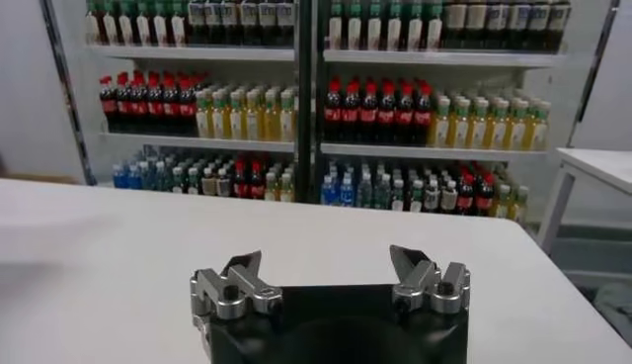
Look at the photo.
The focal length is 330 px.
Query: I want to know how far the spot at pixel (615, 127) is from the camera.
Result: 180.7 cm.
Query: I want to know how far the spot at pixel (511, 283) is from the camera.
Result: 45.3 cm.
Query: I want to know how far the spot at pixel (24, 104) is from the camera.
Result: 213.7 cm.
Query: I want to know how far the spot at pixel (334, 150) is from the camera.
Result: 133.8 cm.
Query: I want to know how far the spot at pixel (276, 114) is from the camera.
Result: 136.7 cm.
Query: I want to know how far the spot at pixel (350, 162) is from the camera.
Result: 158.6 cm.
